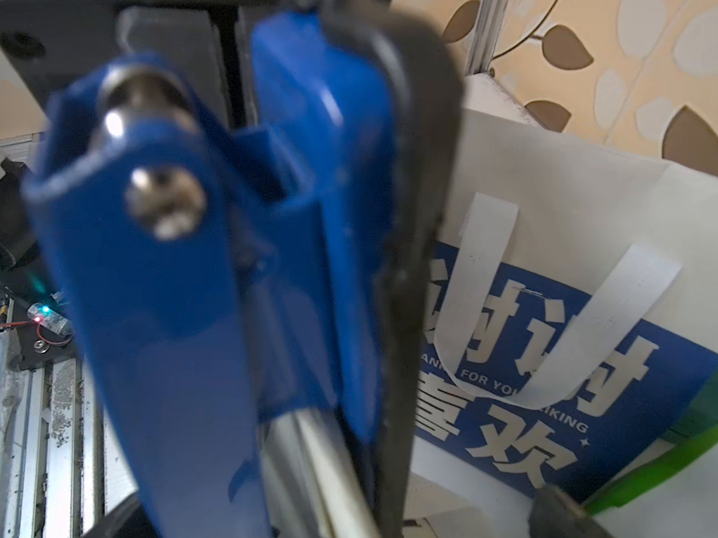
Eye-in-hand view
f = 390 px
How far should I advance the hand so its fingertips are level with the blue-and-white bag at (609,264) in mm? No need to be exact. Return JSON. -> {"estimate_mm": 137}
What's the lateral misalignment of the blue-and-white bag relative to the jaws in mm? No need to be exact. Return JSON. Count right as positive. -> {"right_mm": 148}
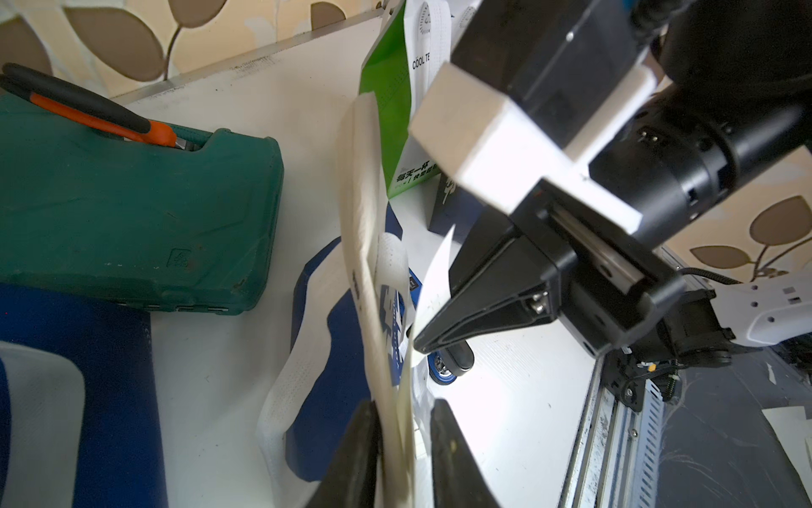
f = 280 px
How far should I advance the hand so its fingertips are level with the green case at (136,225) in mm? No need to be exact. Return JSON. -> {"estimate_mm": 173}
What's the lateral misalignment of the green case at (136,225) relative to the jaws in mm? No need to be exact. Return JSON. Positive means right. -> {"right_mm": -239}
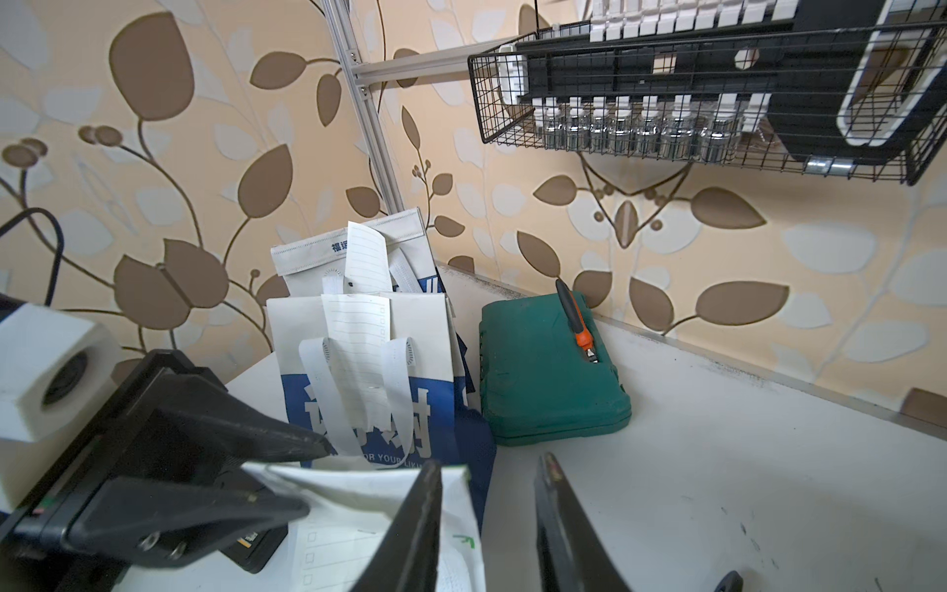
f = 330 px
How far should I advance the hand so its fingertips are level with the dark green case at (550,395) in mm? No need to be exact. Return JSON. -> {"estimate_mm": 276}
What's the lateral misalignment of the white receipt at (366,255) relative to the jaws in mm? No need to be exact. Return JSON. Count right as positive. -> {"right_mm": -150}
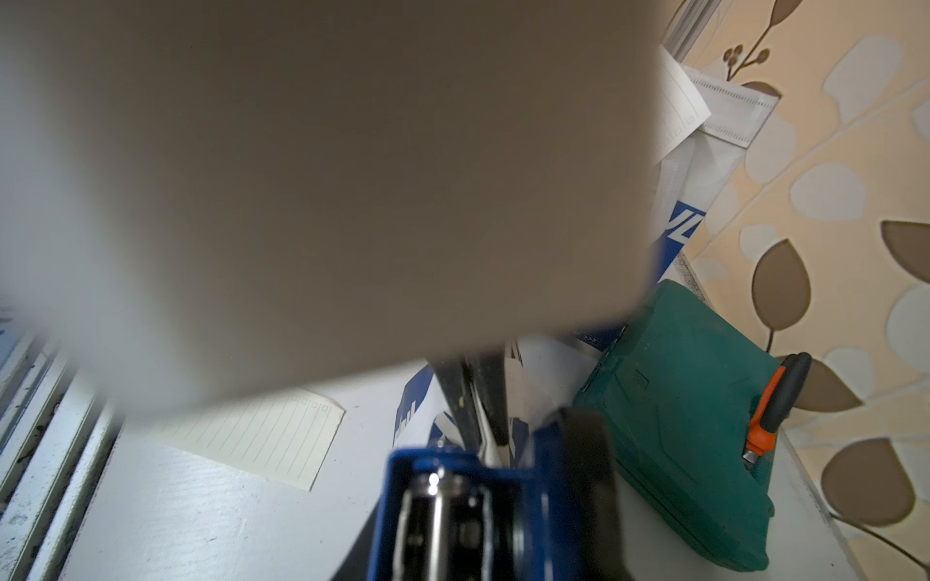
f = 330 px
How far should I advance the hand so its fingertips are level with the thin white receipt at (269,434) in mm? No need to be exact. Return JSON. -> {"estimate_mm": 139}
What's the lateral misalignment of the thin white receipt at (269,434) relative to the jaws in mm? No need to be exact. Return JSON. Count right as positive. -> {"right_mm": -183}
